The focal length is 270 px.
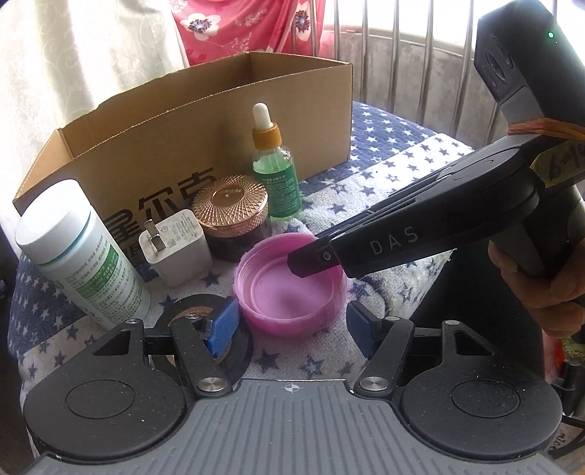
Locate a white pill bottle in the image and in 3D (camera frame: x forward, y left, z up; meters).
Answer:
(79, 256), at (0.113, 0.114, -0.008)

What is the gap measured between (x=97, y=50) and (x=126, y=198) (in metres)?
0.981

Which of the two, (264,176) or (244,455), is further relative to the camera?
(264,176)

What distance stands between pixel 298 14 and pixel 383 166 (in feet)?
4.138

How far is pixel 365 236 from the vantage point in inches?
4.09

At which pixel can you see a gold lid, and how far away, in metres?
(234,216), 0.180 metres

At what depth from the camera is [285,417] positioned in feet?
0.158

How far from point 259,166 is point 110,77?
40.12 inches

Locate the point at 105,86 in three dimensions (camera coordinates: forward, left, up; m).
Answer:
(0.714, 0.695, 0.572)

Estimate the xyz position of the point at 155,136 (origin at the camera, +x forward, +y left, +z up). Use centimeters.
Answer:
(16.0, 9.4, 7.1)

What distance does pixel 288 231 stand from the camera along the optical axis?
224mm

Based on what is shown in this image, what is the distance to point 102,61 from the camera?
2.138 ft

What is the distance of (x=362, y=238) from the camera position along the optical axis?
0.105m

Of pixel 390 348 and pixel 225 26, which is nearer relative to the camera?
pixel 390 348

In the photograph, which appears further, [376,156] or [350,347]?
[376,156]

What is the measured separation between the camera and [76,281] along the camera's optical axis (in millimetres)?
116

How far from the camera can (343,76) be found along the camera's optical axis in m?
0.219

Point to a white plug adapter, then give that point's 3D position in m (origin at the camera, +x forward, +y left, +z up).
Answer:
(177, 252), at (0.165, 0.074, -0.007)

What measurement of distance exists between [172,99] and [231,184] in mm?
231

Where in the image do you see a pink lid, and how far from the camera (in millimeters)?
(291,287), 175 millimeters

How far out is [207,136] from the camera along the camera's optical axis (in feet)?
0.607
